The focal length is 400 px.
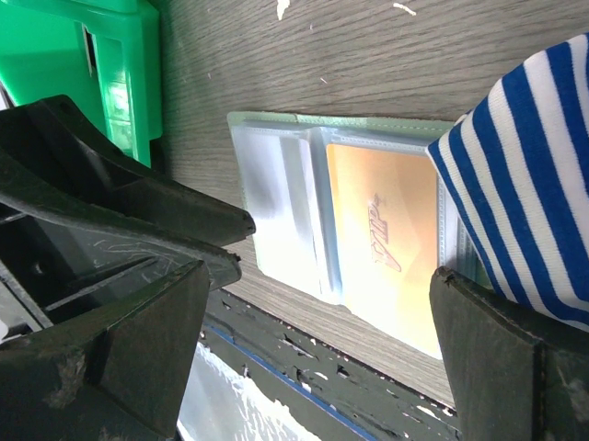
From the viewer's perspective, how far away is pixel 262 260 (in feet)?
0.82

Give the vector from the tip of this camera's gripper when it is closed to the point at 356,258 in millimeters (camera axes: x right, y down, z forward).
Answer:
(19, -3, 30)

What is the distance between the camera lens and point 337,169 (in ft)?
0.55

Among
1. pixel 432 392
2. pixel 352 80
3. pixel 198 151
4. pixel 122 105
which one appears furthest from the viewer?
pixel 198 151

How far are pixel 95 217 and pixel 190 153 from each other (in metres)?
0.15

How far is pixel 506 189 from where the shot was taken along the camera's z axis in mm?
89

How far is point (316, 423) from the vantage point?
1.006 feet

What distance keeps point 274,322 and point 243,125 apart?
0.504 ft

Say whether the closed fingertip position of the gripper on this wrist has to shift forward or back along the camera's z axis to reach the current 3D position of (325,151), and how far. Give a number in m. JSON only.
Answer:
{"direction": "forward", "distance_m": 0.022}

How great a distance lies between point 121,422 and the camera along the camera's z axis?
0.09 m

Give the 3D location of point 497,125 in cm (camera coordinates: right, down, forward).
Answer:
(4.6, -2.1, 8.6)

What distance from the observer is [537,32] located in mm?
101

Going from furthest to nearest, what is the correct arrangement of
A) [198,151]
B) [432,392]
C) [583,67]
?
[198,151], [432,392], [583,67]

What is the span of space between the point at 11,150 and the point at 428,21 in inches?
7.10

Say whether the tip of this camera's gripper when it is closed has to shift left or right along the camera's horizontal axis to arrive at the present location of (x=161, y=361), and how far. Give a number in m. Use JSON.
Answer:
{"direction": "left", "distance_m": 0.045}

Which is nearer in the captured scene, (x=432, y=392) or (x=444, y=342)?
(x=444, y=342)

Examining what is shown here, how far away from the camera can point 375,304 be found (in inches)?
7.12

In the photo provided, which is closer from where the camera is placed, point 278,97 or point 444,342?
point 444,342

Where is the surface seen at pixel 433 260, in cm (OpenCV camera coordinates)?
(5.2, 1.5, 14.3)

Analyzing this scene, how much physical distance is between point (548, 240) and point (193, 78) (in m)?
0.23

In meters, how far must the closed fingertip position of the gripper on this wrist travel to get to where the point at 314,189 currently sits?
0.05

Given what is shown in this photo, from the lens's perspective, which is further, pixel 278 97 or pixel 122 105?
pixel 122 105

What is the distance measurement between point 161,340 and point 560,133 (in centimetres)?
10.9

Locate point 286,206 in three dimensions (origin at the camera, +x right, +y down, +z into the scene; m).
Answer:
(-0.004, -0.007, 0.204)

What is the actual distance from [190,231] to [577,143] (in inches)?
7.03

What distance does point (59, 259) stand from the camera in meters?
0.17

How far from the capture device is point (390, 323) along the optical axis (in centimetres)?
17.7
